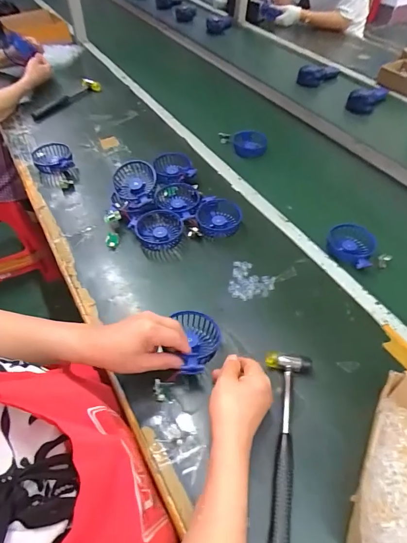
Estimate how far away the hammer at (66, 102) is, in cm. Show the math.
Edge pixels: (31, 114), (98, 82)
Actual span across the view ≈ 20.3 cm
Span in pixels = √((98 − 31)² + (114 − 82)²) = 74 px
Focal length ≈ 350 px
Distance from the camera = focal length × actual span / span in pixels = 350 × 20.3 / 74 = 96.0 cm
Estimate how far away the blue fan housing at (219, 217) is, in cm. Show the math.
Edge pixels: (195, 217), (242, 217)
Actual span across the view ≈ 9.3 cm
Span in pixels = 242 − 195 = 47 px
Distance from the camera = focal length × actual span / span in pixels = 350 × 9.3 / 47 = 69.3 cm
